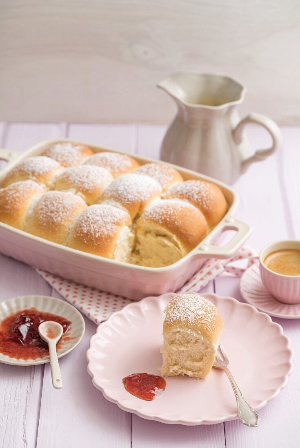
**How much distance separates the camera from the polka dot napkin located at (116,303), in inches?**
38.1 inches.

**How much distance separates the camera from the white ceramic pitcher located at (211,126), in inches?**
44.5 inches.

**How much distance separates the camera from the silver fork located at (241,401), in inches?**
32.3 inches.

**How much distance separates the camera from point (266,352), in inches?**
34.8 inches.

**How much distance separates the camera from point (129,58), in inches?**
53.3 inches.

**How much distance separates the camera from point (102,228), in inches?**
38.0 inches.

